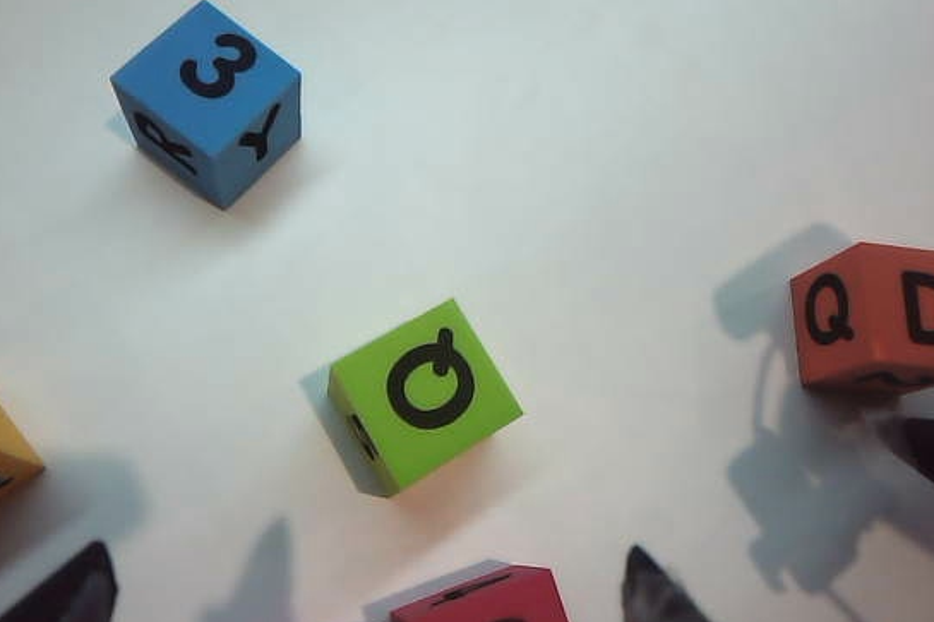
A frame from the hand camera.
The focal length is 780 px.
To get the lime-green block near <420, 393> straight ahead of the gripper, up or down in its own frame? Down.
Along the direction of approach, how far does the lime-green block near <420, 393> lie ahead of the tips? 15.1 centimetres.
